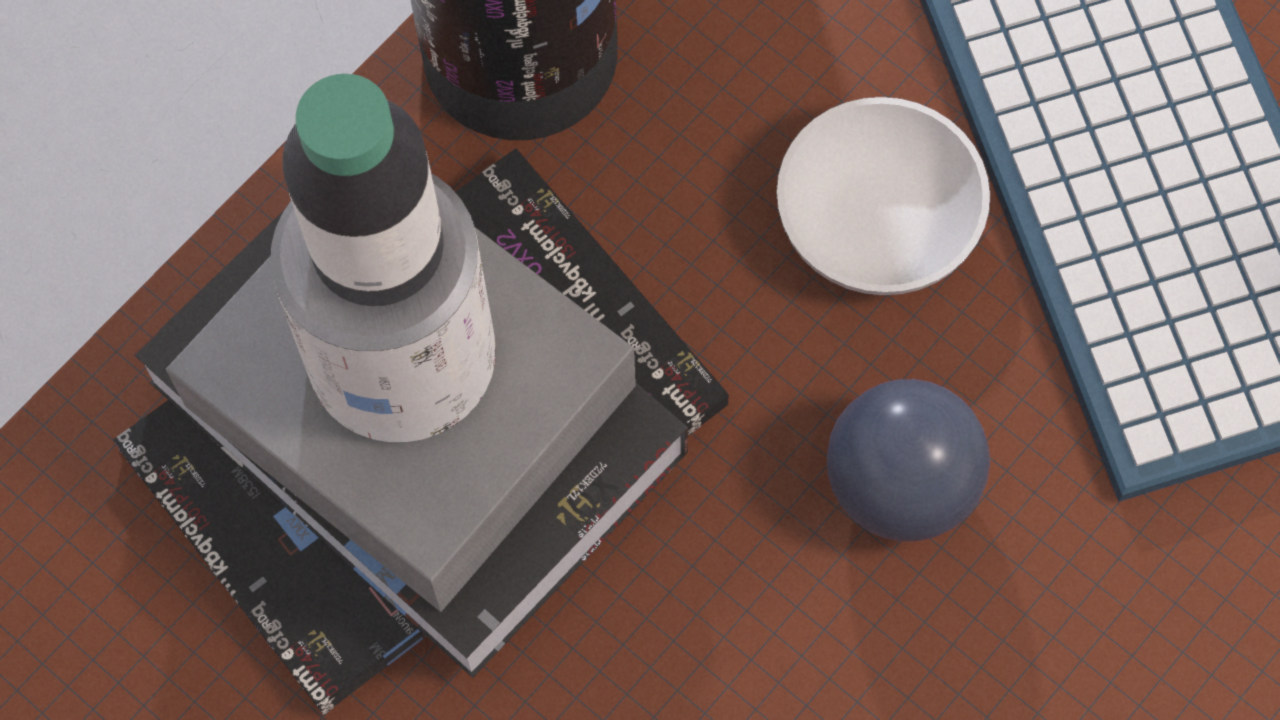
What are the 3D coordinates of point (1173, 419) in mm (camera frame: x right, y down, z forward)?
(224, 25, 1119)

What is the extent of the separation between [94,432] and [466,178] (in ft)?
0.643

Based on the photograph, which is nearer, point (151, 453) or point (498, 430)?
point (498, 430)

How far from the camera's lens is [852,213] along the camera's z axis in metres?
1.167

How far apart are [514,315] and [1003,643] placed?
0.246 m

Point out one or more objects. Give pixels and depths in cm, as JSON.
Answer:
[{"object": "ball", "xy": [908, 460], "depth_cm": 106.4}]

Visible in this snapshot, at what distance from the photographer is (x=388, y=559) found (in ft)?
3.433

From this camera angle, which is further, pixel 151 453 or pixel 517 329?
pixel 151 453

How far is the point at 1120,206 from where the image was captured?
45.52 inches

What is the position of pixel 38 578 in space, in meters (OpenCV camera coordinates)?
(-0.252, 0.092, 1.119)

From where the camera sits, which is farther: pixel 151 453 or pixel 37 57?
pixel 37 57

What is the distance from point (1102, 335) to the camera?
3.715 feet

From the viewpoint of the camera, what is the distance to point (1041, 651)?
1.103m

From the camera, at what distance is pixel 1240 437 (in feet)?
3.671

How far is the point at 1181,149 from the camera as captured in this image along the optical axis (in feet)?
3.812

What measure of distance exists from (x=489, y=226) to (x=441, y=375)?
0.613 ft

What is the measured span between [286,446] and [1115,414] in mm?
349

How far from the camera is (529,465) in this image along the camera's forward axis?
1034mm
